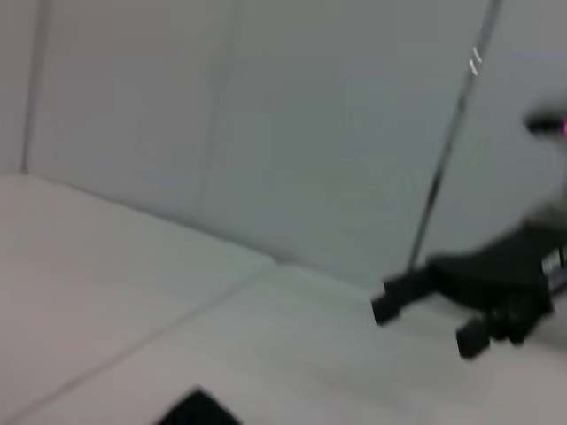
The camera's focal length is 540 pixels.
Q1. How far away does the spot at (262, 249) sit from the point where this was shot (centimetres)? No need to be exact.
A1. 90 centimetres

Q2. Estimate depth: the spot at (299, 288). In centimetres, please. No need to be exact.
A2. 75 centimetres

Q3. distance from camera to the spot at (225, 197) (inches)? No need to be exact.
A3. 37 inches

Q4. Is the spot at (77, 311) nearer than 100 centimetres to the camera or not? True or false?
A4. true

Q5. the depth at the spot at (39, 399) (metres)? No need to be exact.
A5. 0.43 metres

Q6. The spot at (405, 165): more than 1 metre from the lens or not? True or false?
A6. false

